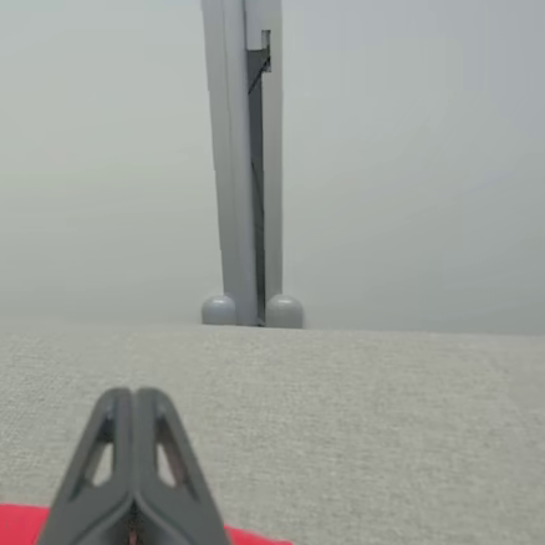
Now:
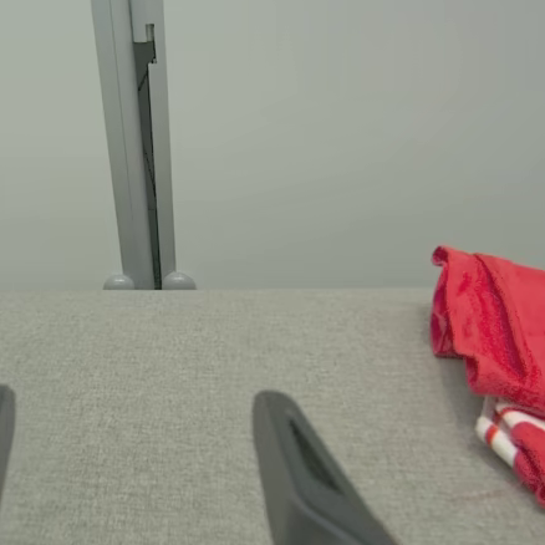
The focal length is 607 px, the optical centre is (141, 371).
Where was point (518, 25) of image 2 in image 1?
out of view
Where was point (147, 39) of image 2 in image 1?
[262, 46]
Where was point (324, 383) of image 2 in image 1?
[473, 472]
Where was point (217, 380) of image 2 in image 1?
[338, 457]
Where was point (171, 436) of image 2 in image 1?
[283, 531]
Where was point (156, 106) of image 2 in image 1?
[268, 117]
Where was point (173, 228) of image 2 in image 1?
[280, 248]
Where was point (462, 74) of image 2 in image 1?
out of view
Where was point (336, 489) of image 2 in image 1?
on the gripper
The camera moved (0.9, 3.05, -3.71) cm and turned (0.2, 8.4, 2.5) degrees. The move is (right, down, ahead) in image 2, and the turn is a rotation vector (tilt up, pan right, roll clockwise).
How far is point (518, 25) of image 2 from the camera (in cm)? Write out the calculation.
In image 1: out of view, so can't triangulate
Depth ≈ 52.7 cm
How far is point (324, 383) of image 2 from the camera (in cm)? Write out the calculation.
In image 1: (473, 472)
Lens distortion: small
With the camera's turn undone = (473, 472) rotated by (-0.2, -8.4, -2.5) degrees = (369, 456)
Parallax in y = 456 − 383 = 73 px
Pixels from centre = 456 − 371 = 85 px
Depth = (focal length × move down − pixels from centre × move ahead) ÷ parallax = (607 × 3.05 − 85 × (-3.71)) ÷ 73 = (1851.35 − (-315.35)) ÷ 73 = 2166.7 ÷ 73 = 29.7 cm
